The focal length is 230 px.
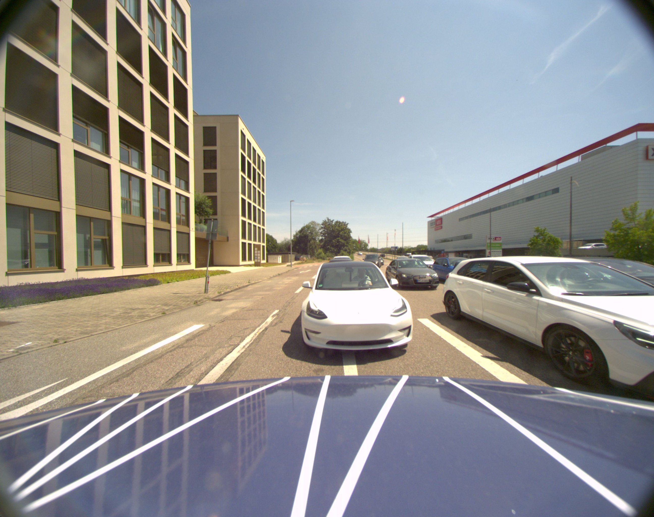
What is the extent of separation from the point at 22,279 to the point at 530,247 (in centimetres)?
5529

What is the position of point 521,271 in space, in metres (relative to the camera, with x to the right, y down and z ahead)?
(3.23, 0.17, 3.84)

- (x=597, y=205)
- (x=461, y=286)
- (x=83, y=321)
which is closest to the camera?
(x=461, y=286)

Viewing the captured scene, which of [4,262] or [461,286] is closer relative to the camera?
[461,286]

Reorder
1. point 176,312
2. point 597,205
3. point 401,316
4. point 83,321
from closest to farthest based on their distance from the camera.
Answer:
point 401,316 → point 83,321 → point 176,312 → point 597,205

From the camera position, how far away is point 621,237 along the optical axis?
84.2 ft

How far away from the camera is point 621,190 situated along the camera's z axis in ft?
174

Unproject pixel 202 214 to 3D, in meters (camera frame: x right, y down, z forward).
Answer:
(-17.25, -6.38, 31.43)

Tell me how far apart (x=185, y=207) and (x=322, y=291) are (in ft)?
73.0

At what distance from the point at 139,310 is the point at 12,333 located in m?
2.74

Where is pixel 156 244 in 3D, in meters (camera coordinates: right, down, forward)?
(-13.85, -1.29, 18.56)

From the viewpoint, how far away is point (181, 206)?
2297 cm

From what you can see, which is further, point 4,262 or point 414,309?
point 4,262

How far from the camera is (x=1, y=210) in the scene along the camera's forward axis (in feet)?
31.9

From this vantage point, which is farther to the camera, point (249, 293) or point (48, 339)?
point (249, 293)

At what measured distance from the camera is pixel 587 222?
199ft

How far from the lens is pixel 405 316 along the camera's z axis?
3.70 m

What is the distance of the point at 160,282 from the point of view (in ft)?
46.6

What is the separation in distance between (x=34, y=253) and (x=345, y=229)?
7229cm

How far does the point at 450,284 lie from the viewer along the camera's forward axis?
546 centimetres

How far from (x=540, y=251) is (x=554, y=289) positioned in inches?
1811

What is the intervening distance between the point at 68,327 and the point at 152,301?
11.4 feet

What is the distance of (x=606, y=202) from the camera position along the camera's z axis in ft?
183
